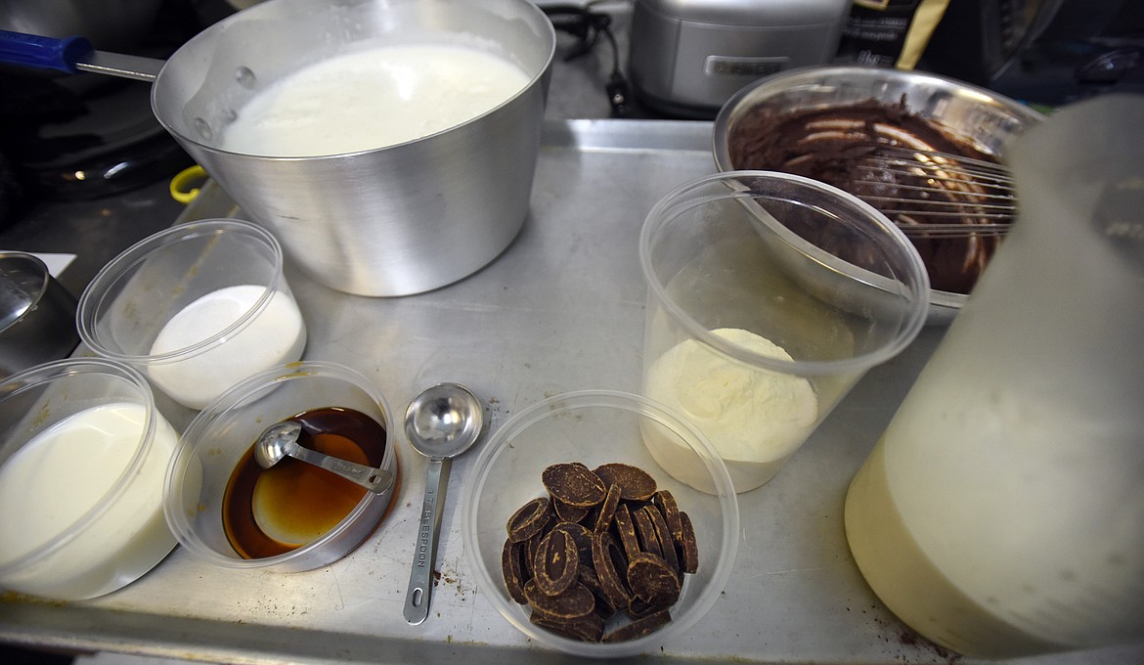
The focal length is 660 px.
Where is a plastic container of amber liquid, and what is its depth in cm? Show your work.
Position in the image: (287, 489)
Edges: (180, 539), (385, 402)
Apparent size = √((385 - 180)² + (539 - 402)²) = 247 px
Physical size ≈ 10.8 cm
Depth = focal length · physical size / apparent size = 660 · 10.8 / 247 = 28.9 cm
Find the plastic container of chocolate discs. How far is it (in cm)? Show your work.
Position in the image: (594, 448)
Edges: (475, 464), (738, 542)
Apparent size = √((738 - 475)² + (542 - 464)²) = 274 px
Physical size ≈ 11.7 cm
Depth = focal length · physical size / apparent size = 660 · 11.7 / 274 = 28.2 cm
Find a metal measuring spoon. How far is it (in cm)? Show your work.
Position in the image: (439, 443)
Edges: (415, 624), (449, 383)
Apparent size = √((449 - 415)² + (624 - 383)²) = 243 px
Physical size ≈ 11.1 cm
Depth = focal length · physical size / apparent size = 660 · 11.1 / 243 = 30.1 cm
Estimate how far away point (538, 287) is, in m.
0.371
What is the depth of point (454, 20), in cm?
39.0
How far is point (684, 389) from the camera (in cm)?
27.5
